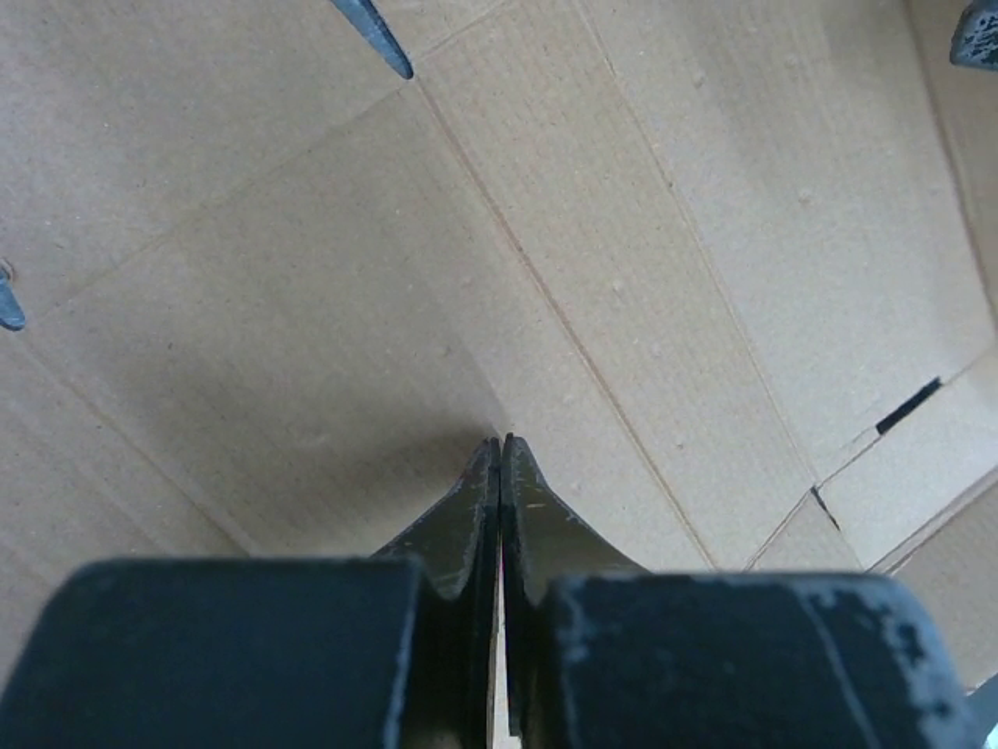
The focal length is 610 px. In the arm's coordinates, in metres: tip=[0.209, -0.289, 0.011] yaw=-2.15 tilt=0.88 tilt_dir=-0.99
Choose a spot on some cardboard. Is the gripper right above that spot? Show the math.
Cardboard: pixel (657, 241)
Where the gripper would land: (498, 456)
Offset right in the image ~ 0.046 m
Offset up in the image ~ 0.054 m
Image right, in the arm's axes = (cos(yaw), sin(yaw)) = (cos(-2.15), sin(-2.15)) = (-0.547, -0.837)
Image up, in the arm's axes = (-sin(yaw), cos(yaw)) = (0.837, -0.547)
Move = offset right * image right + offset up * image up = 0.046 * (-0.547, -0.837) + 0.054 * (0.837, -0.547) = (0.020, -0.068) m
New position = tip + move = (0.209, -0.289) + (0.020, -0.068) = (0.229, -0.357) m
Distance to move = sqrt(0.020**2 + (-0.068)**2) = 0.071 m
Lined up (within 0.02 m)? 0.071 >= 0.02, so no
